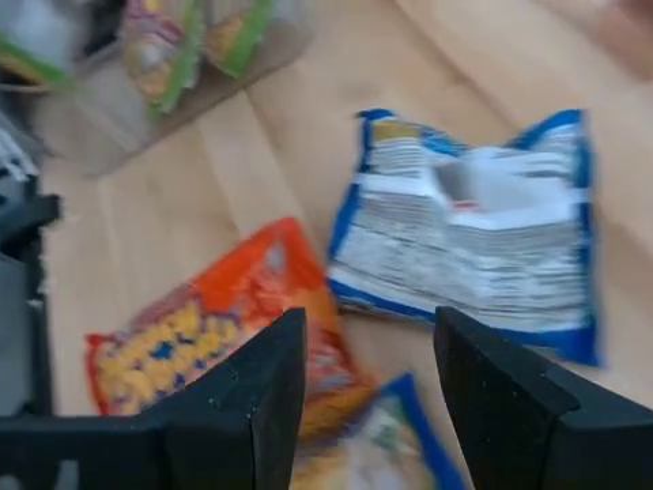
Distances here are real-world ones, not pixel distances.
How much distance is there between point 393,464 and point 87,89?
0.32 meters

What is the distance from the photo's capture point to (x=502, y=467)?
73 mm

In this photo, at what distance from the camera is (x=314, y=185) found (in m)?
0.29

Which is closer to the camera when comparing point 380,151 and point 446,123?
point 380,151

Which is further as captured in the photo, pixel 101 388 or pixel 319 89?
pixel 319 89

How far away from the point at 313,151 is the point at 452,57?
0.12 metres

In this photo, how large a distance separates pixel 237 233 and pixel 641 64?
0.874 feet

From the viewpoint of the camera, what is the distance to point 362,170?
0.24m

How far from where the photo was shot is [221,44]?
328mm

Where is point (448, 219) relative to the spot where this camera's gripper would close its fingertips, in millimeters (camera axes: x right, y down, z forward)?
(45, -31, 98)

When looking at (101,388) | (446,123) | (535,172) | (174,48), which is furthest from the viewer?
(174,48)

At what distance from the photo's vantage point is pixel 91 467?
1.39 inches

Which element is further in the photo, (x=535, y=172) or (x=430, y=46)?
(x=430, y=46)

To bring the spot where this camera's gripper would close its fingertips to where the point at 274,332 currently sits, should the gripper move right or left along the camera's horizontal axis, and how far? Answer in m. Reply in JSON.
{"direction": "left", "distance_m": 0.023}

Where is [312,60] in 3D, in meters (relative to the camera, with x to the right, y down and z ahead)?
(-0.011, -0.144, 0.345)

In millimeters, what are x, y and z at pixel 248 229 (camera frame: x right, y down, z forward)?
(-51, -10, 290)

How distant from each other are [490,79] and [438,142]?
9.1 centimetres

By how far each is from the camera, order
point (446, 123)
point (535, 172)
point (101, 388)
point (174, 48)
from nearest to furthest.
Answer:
point (535, 172)
point (101, 388)
point (446, 123)
point (174, 48)

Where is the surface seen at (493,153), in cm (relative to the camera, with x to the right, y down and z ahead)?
(8.0, -4.4, 20.9)

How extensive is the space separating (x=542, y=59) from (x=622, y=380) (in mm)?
200

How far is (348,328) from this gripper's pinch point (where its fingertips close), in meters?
0.13

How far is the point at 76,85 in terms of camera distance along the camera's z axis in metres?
0.32

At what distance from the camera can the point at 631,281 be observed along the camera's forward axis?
0.675 feet

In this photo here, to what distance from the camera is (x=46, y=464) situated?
35 mm

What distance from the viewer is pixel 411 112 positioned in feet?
0.96

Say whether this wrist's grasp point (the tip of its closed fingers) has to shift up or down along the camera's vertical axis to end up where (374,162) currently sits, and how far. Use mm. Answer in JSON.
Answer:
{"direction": "up", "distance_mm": 63}

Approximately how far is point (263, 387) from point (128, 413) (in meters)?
0.18
